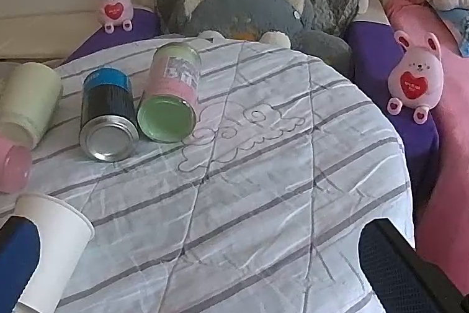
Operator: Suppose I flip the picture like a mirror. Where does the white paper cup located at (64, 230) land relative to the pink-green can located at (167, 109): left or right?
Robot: right
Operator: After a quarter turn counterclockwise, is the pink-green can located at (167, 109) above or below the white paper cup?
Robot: above
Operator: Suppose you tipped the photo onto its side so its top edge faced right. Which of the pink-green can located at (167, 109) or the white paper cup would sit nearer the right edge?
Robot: the pink-green can
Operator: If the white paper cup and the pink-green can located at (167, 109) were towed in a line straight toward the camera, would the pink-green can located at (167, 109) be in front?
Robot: no
